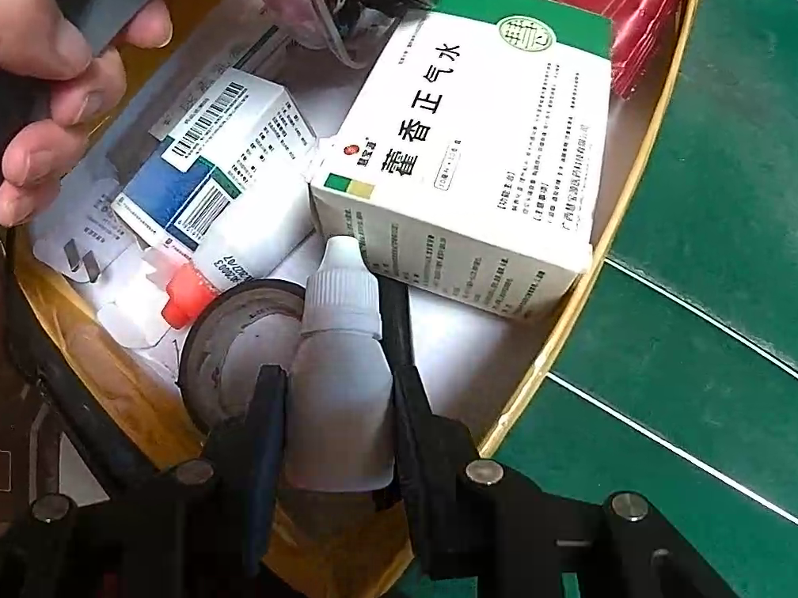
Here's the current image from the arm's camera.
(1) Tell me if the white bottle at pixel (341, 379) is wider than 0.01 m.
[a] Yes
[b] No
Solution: [a]
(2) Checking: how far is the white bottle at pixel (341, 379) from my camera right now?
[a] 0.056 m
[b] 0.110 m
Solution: [b]
